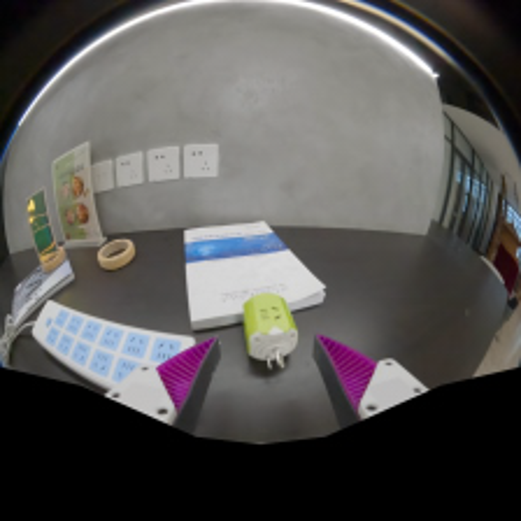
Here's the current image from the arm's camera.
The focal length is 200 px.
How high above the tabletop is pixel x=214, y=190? It's 0.11 m up.
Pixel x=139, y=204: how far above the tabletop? It's 0.09 m up.
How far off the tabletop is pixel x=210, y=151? Its height is 0.22 m.
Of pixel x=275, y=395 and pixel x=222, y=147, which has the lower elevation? It's pixel x=275, y=395.
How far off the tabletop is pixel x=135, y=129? Its height is 0.31 m.
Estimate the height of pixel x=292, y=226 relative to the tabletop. Its height is 0.00 m.
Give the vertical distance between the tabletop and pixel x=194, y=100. It's 0.36 m up.
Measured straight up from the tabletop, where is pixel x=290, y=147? Its height is 0.23 m.
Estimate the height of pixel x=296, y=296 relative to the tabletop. It's 0.02 m up.
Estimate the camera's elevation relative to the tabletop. It's 0.23 m up.
